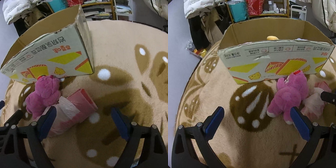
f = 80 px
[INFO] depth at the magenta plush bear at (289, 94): 5.2 inches.
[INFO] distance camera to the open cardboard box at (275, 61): 5.4 inches.
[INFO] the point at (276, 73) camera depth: 6.7 inches.
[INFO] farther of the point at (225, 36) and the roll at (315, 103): The point at (225, 36).
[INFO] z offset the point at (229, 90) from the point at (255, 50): 3.6 inches.
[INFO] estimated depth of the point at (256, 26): 7.5 inches.
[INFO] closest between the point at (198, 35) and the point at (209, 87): The point at (209, 87).
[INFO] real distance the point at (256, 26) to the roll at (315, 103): 9.8 inches.
